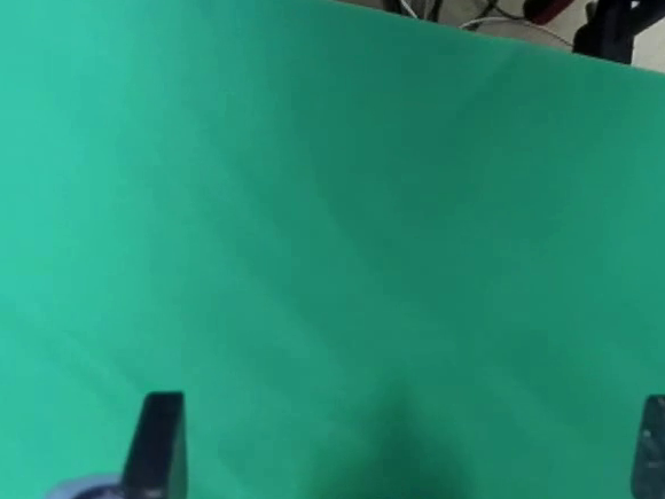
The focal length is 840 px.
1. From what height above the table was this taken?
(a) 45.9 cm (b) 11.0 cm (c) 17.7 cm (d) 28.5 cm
(a)
